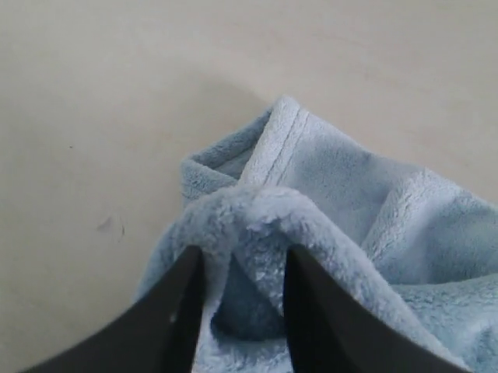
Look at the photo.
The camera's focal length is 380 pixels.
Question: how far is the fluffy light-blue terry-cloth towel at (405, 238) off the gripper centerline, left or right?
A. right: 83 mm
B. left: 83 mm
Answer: A.

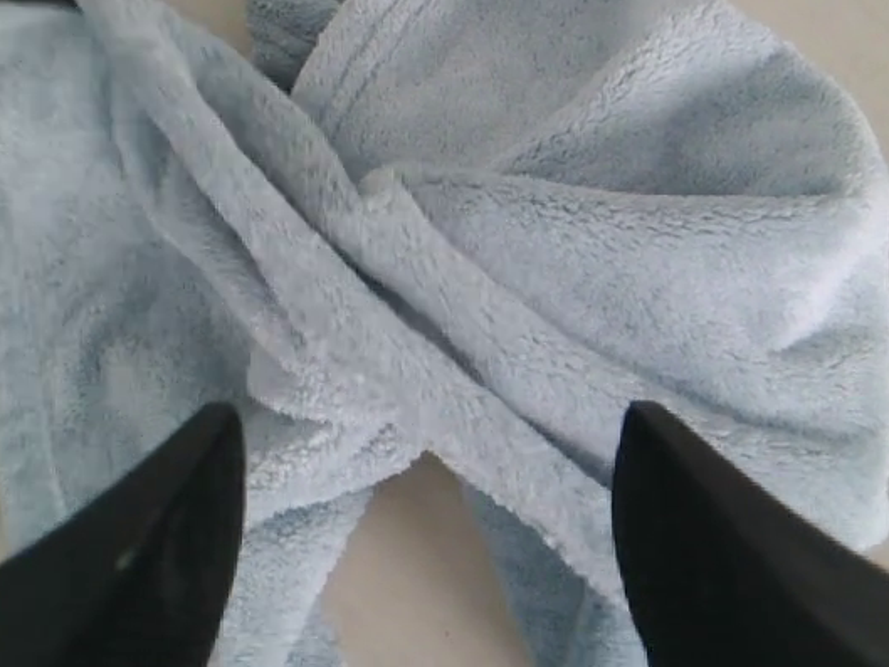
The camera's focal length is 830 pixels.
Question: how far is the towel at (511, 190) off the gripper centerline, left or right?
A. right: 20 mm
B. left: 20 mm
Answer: A.

